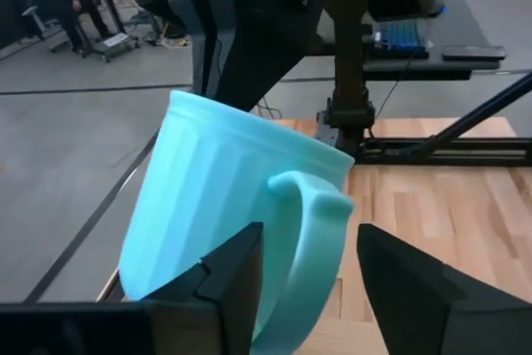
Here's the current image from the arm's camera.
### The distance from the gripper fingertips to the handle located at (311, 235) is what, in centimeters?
2.0

